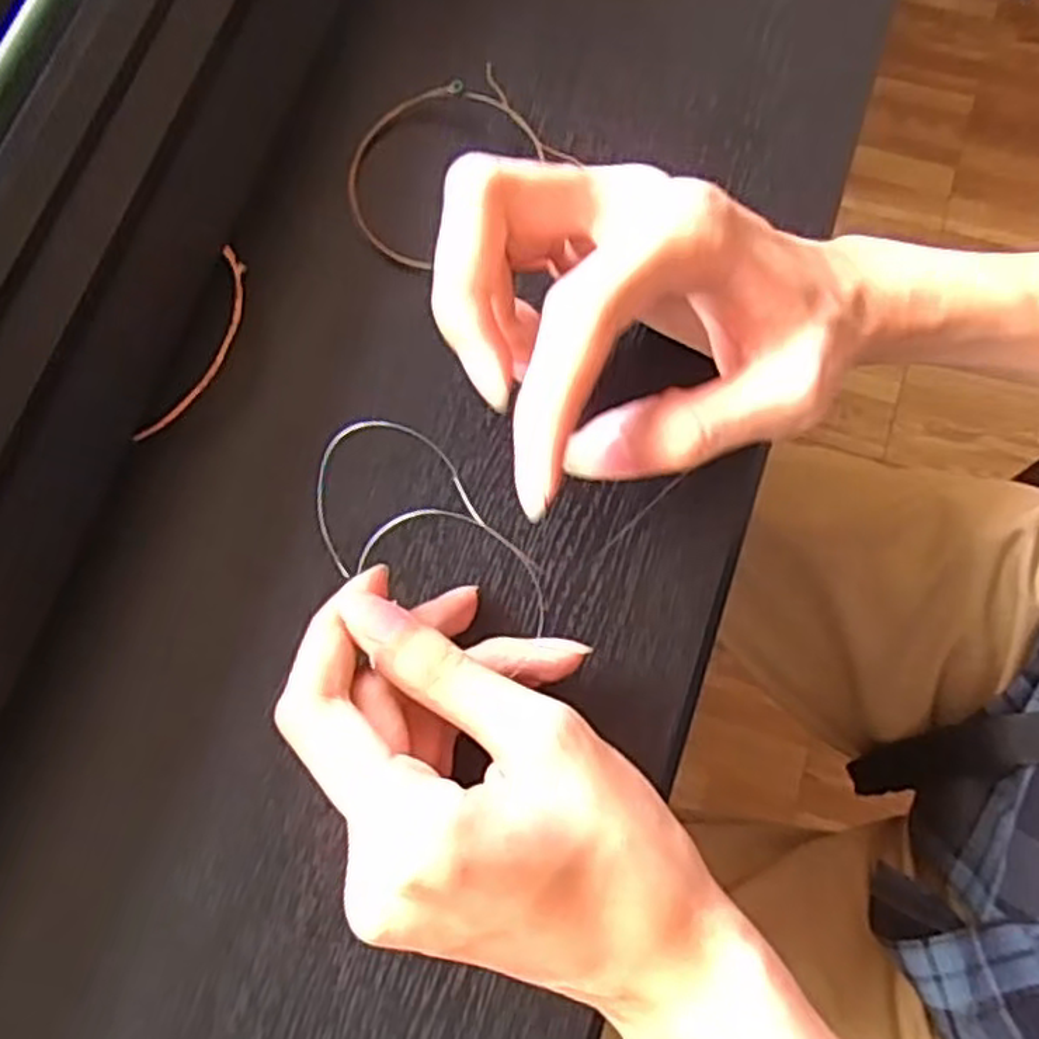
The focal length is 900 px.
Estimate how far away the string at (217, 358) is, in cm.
28.8
